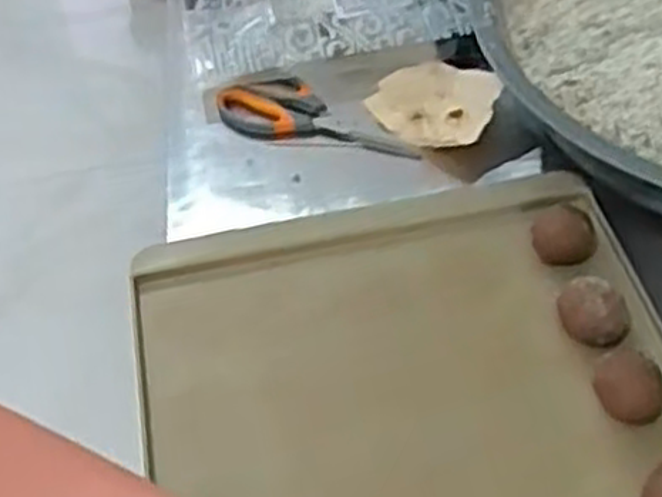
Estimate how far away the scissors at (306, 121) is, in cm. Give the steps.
Edge pixels: (225, 126), (414, 149)
Real span across the line of sight ≈ 18.1 cm
Apparent span = √((414 − 225)² + (149 − 126)²) = 190 px
Focal length ≈ 1000 px
Depth = focal length × real span / apparent span = 1000 × 18.1 / 190 = 95.3 cm
